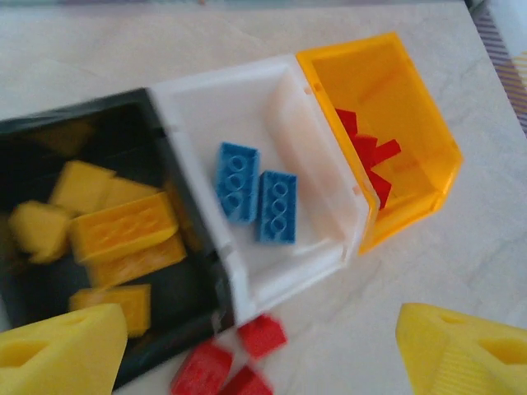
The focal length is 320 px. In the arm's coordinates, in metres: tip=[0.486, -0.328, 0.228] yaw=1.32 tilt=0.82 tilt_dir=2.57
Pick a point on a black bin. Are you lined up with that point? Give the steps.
Black bin: at (185, 291)
Where the gripper would land, going straight down: (186, 309)
Offset right in the picture ~ -0.001 m
Offset up in the picture ~ 0.013 m
Picture right, in the arm's axes = (cos(yaw), sin(yaw)) = (cos(1.32), sin(1.32)) = (0.248, 0.969)
Picture up, in the arm's axes = (-sin(yaw), cos(yaw)) = (-0.969, 0.248)
Move = offset right * picture right + offset up * picture up = -0.001 * (0.248, 0.969) + 0.013 * (-0.969, 0.248) = (-0.013, 0.002) m
New position = tip + move = (0.486, -0.328) + (-0.013, 0.002) = (0.473, -0.326) m
Length of the move = sqrt((-0.013)**2 + 0.002**2) = 0.013 m
Lined up (within 0.02 m)? 0.013 < 0.02, so yes
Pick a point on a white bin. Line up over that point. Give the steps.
White bin: at (248, 108)
Where the gripper would land, going straight down: (186, 309)
Offset right in the picture ~ 0.043 m
Offset up in the picture ~ 0.176 m
Picture right, in the arm's axes = (cos(yaw), sin(yaw)) = (cos(1.32), sin(1.32)) = (0.248, 0.969)
Picture up, in the arm's axes = (-sin(yaw), cos(yaw)) = (-0.969, 0.248)
Move = offset right * picture right + offset up * picture up = 0.043 * (0.248, 0.969) + 0.176 * (-0.969, 0.248) = (-0.160, 0.085) m
New position = tip + move = (0.486, -0.328) + (-0.160, 0.085) = (0.326, -0.243) m
Length of the move = sqrt((-0.160)**2 + 0.085**2) = 0.181 m
Lined up to begin with (within 0.02 m)? 0.181 >= 0.02, so no
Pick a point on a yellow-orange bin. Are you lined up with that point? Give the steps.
Yellow-orange bin: at (387, 91)
Where the gripper would land, going straight down: (186, 309)
Offset right in the picture ~ 0.186 m
Offset up in the picture ~ 0.212 m
Picture right, in the arm's axes = (cos(yaw), sin(yaw)) = (cos(1.32), sin(1.32)) = (0.248, 0.969)
Picture up, in the arm's axes = (-sin(yaw), cos(yaw)) = (-0.969, 0.248)
Move = offset right * picture right + offset up * picture up = 0.186 * (0.248, 0.969) + 0.212 * (-0.969, 0.248) = (-0.159, 0.233) m
New position = tip + move = (0.486, -0.328) + (-0.159, 0.233) = (0.327, -0.095) m
Length of the move = sqrt((-0.159)**2 + 0.233**2) = 0.282 m
Lined up (within 0.02 m)? 0.282 >= 0.02, so no
